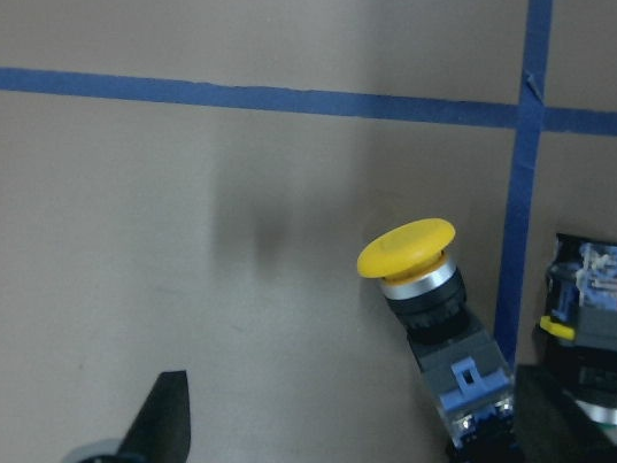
**Question:** So if I just push forward from here, do I pass within 2 centimeters of the yellow-capped button seen at (406, 253)?
**Answer:** no

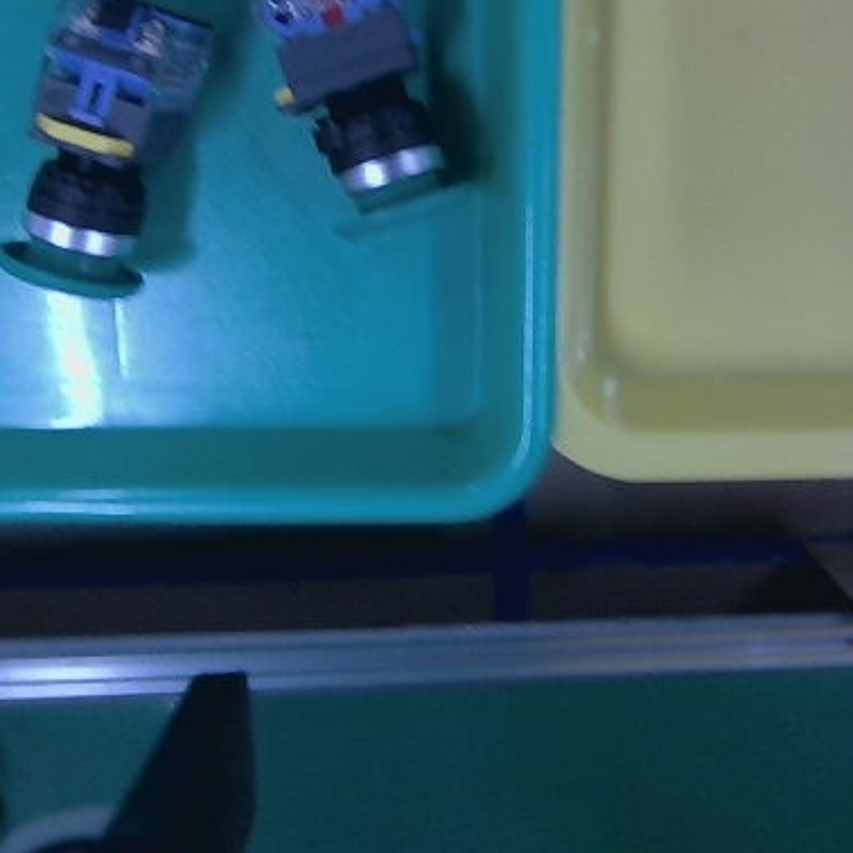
**Question:** So if I just push forward from here, do I pass within 3 centimeters of the green tray seen at (317, 362)?
**Answer:** no

